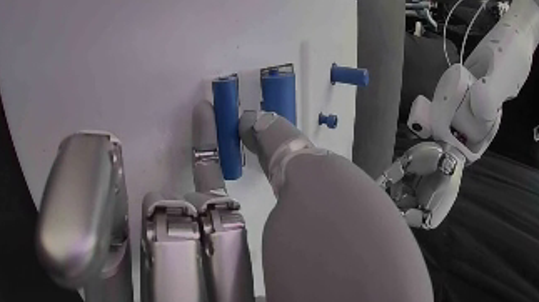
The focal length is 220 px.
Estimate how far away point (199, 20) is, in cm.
12.9
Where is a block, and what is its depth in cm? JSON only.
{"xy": [277, 92], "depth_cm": 15.4}
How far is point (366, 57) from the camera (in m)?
0.350
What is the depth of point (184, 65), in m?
0.129
